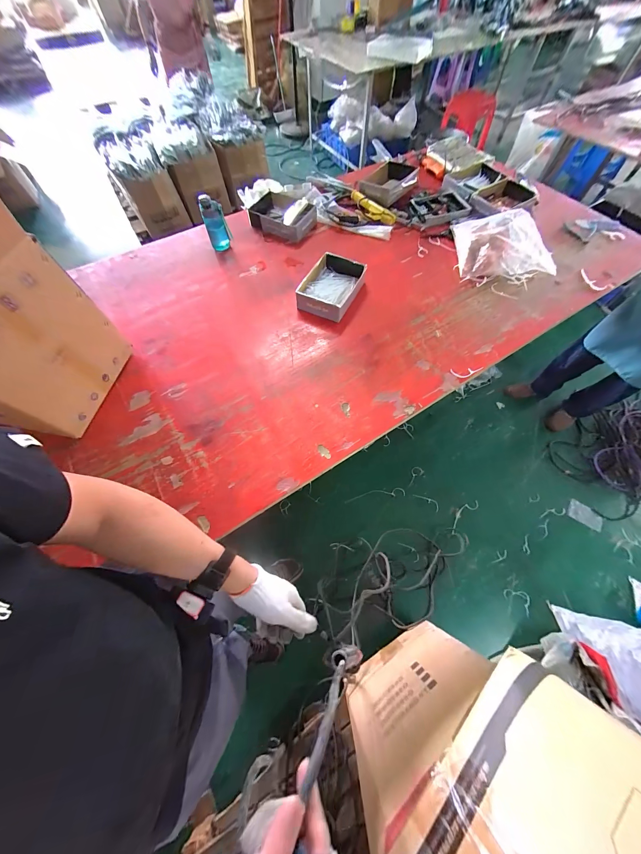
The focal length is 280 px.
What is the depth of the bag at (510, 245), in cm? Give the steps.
Edge pixels: (456, 253), (551, 253)
Actual span ≈ 36.6 cm
Apparent span = 551 - 456 = 95 px
Distance from the camera = focal length · actual span / apparent span = 280 · 36.6 / 95 = 107.9 cm
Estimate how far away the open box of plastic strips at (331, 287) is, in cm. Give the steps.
Edge pixels: (348, 258), (311, 315)
Actual span ≈ 24.0 cm
Apparent span = √((348 - 311)² + (315 - 258)²) = 68 px
Distance from the camera = focal length · actual span / apparent span = 280 · 24.0 / 68 = 98.8 cm
